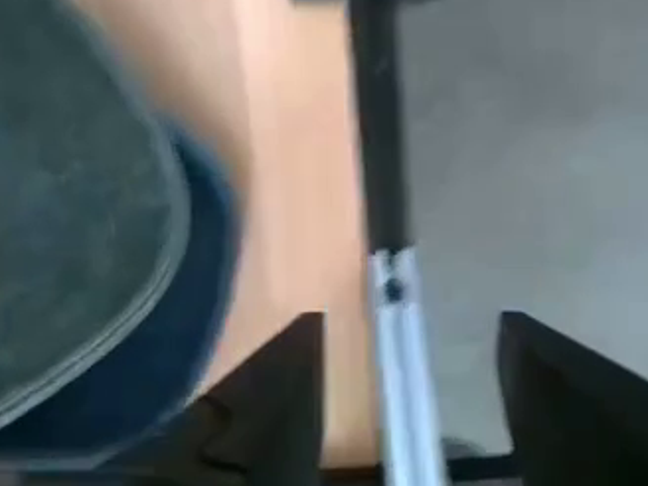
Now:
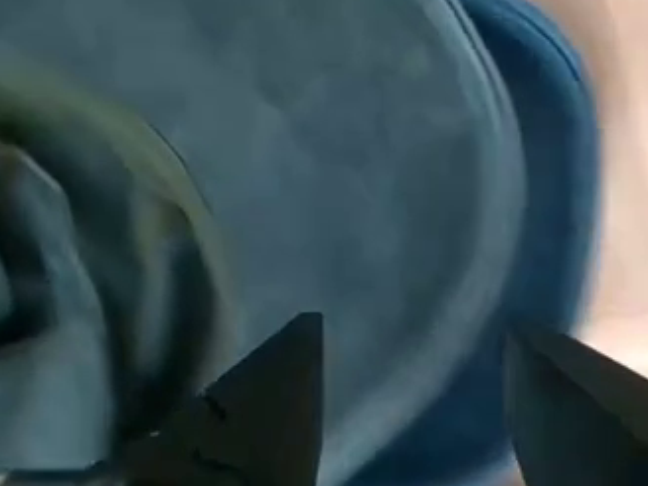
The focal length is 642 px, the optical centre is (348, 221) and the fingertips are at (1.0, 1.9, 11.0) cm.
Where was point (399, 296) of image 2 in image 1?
[108, 295]
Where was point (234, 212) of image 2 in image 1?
[0, 234]
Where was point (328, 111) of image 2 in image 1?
[78, 183]
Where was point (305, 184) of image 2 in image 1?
[55, 223]
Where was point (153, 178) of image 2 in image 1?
out of view
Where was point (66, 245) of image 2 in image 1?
out of view
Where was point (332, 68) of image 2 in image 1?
[87, 159]
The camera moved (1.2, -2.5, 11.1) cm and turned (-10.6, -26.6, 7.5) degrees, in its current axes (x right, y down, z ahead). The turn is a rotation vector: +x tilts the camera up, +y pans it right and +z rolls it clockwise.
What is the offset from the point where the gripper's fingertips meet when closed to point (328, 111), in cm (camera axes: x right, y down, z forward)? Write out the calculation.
Match in image 1: (78, 183)
Lens distortion: too large to triangulate
Depth by eye ≈ 13.6 cm
Right of the camera = (x - centre x) · depth / focal length = (328 - 348) · 13.6 / 642 = -0.4 cm
Down from the camera = (y - centre y) · depth / focal length = (111 - 221) · 13.6 / 642 = -2.3 cm
Offset = (right, down, depth) - fingertips = (-0.4, -2.3, 13.6) - (1.0, 1.9, 11.0) = (-1.4, -4.2, 2.6) cm
Between the fingers? no
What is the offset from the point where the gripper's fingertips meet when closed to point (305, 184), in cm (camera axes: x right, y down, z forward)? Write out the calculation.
Match in image 1: (55, 223)
Lens distortion: too large to triangulate
Depth by eye ≈ 14.7 cm
Right of the camera = (x - centre x) · depth / focal length = (305 - 348) · 14.7 / 642 = -1.0 cm
Down from the camera = (y - centre y) · depth / focal length = (184 - 221) · 14.7 / 642 = -0.8 cm
Offset = (right, down, depth) - fingertips = (-1.0, -0.8, 14.7) - (1.0, 1.9, 11.0) = (-2.0, -2.7, 3.7) cm
Between the fingers? no
